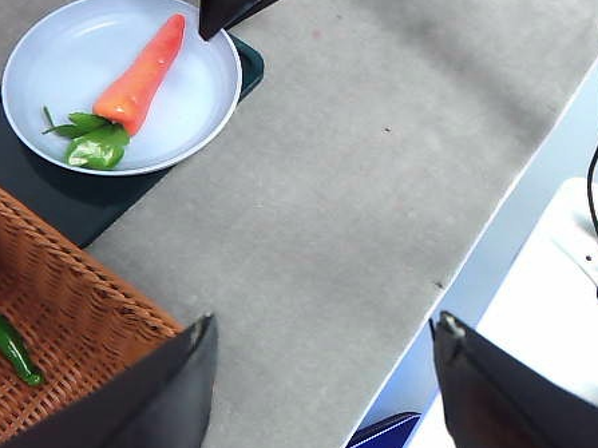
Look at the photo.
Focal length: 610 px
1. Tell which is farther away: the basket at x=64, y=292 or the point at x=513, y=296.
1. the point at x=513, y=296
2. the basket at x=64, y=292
1
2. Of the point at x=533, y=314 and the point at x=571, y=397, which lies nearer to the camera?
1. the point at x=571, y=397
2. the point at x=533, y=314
1
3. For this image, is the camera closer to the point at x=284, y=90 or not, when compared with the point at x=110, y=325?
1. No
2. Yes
1
